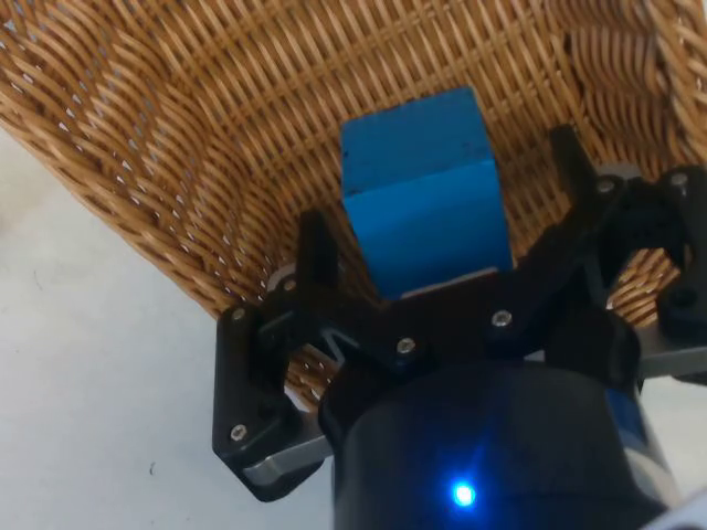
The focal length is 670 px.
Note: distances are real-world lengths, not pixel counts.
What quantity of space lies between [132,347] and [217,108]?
16.4cm

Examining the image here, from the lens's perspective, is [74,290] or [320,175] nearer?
[320,175]

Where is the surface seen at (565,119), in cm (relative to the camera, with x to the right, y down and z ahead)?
(8.3, -6.2, 26.7)

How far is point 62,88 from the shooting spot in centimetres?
20.9

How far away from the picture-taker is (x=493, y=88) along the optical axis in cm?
25.7

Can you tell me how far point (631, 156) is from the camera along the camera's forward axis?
270 mm

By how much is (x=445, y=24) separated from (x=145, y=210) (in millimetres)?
124

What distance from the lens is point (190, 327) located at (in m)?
0.36

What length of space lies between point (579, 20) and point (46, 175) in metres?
0.22

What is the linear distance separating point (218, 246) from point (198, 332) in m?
0.12

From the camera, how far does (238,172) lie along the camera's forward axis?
0.27 meters

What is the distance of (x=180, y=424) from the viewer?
0.42 metres

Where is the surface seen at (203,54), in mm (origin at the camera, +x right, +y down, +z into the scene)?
(-55, -80, 244)

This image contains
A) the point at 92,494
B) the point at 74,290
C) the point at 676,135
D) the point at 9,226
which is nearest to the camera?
the point at 676,135

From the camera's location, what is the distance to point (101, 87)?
0.729 feet

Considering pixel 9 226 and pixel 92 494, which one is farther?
pixel 92 494

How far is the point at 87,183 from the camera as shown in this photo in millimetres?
214
